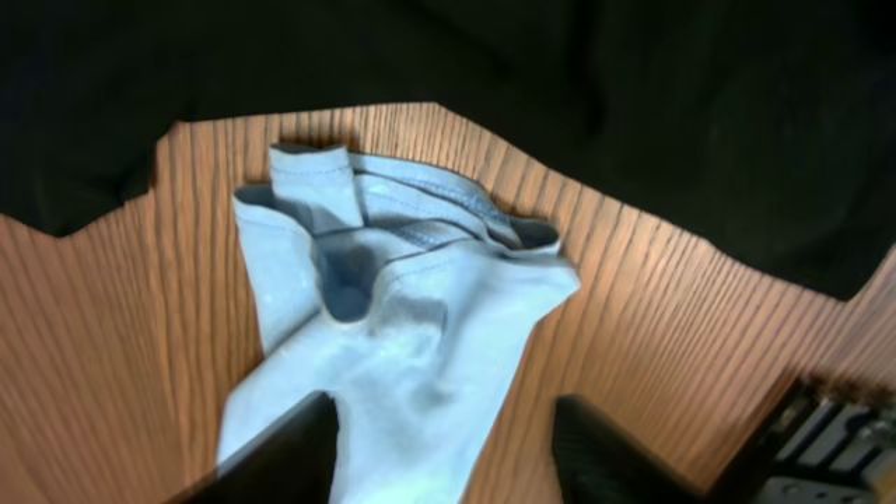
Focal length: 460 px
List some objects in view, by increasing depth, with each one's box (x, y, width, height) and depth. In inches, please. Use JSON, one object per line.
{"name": "black cloth", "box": [0, 0, 896, 300], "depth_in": 7.0}
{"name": "light blue cloth", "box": [218, 147, 360, 357], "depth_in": 8.6}
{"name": "black metal device", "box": [707, 382, 189, 122], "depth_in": 10.1}

